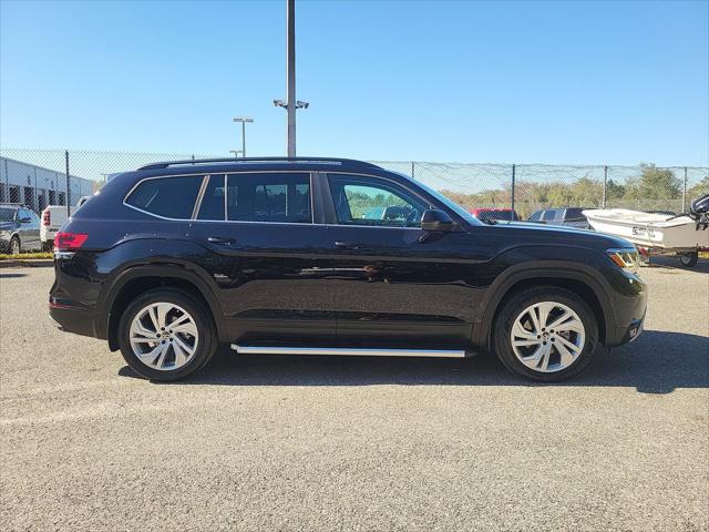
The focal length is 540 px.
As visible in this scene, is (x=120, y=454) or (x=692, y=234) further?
(x=692, y=234)

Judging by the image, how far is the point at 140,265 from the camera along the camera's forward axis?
452 centimetres

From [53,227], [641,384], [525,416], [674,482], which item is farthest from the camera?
[53,227]

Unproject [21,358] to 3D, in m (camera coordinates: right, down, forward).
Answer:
(-3.22, 0.89, 5.21)

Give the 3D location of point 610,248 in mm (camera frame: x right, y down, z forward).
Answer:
(2188, -147, 4598)

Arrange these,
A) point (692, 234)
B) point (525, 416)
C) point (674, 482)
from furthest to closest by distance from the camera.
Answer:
point (692, 234), point (525, 416), point (674, 482)

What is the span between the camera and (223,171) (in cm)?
473

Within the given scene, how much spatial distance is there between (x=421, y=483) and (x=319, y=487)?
0.55 metres

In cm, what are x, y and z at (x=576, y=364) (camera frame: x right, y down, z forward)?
(187, 83, 454)

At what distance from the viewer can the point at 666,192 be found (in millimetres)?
18750

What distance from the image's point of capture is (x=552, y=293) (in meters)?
4.54

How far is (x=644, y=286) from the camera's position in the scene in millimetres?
4703

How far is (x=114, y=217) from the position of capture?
4.60 m

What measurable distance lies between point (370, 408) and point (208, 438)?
1.18 m

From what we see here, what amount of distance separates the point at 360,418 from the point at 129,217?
2.59 meters

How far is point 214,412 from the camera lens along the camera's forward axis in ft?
12.8

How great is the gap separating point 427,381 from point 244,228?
2019 mm

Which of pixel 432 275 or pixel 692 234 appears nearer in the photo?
pixel 432 275

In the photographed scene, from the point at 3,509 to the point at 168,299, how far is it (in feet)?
6.84

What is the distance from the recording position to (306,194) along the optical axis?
465cm

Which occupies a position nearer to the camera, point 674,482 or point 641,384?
point 674,482

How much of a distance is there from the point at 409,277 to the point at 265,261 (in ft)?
3.96
